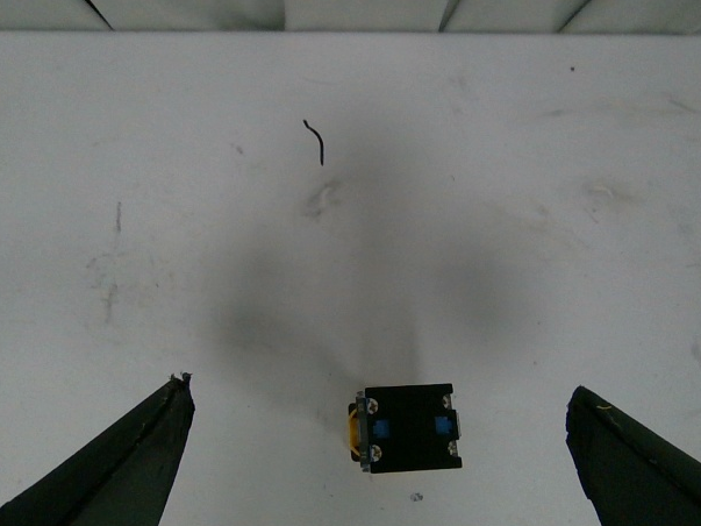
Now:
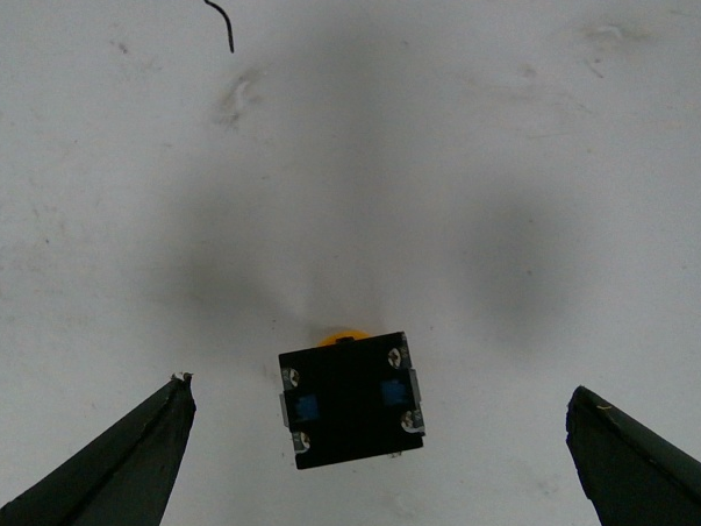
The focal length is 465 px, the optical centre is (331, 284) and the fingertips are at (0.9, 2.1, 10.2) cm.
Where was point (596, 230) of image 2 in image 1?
[588, 336]
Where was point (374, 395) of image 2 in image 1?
[430, 426]
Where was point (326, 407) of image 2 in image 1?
[395, 430]
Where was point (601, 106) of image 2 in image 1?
[596, 244]
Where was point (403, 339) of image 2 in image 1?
[452, 389]
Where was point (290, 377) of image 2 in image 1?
[369, 406]
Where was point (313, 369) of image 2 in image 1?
[388, 401]
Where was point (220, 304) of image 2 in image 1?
[288, 355]
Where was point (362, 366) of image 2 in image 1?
[423, 404]
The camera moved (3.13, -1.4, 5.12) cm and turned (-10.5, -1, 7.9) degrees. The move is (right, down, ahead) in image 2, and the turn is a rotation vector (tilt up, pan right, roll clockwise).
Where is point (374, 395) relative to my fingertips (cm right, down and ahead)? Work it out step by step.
In image 1: (430, 426)
Lens distortion: small
Corrected for the turn = (430, 426) rotated by (10.5, 1, -7.9) degrees = (447, 323)
Parallax in x = 447 - 374 = 73 px
Pixels from centre = 447 - 331 = 116 px
Depth = (focal length × move right - pixels from centre × move ahead) / parallax = (465 × 3.13 - 116 × 5.12) / 73 = (1455.45 - 593.92) / 73 = 861.53 / 73 = 11.8 cm
Right of the camera = (x - centre x) × depth / focal length = (374 - 331) × 11.8 / 465 = 1.1 cm
Down from the camera = (y - centre y) × depth / focal length = (395 - 284) × 11.8 / 465 = 2.8 cm
Offset = (right, down, depth) - fingertips = (1.1, 2.8, 11.8) - (0.9, 2.1, 10.2) = (0.2, 0.7, 1.6) cm
Between the fingers? maybe
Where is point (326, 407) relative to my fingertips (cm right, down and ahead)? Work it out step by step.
In image 1: (395, 430)
Lens distortion: small
Corrected for the turn = (395, 430) rotated by (10.5, 1, -7.9) degrees = (414, 331)
Parallax in x = 414 - 326 = 88 px
Pixels from centre = 414 - 331 = 83 px
Depth = (focal length × move right - pixels from centre × move ahead) / parallax = (465 × 3.13 - 83 × 5.12) / 88 = (1455.45 - 424.96) / 88 = 1030.49 / 88 = 11.7 cm
Right of the camera = (x - centre x) × depth / focal length = (326 - 331) × 11.7 / 465 = -0.1 cm
Down from the camera = (y - centre y) × depth / focal length = (407 - 284) × 11.7 / 465 = 3.1 cm
Offset = (right, down, depth) - fingertips = (-0.1, 3.1, 11.7) - (0.9, 2.1, 10.2) = (-1.0, 1.0, 1.5) cm
Between the fingers? maybe
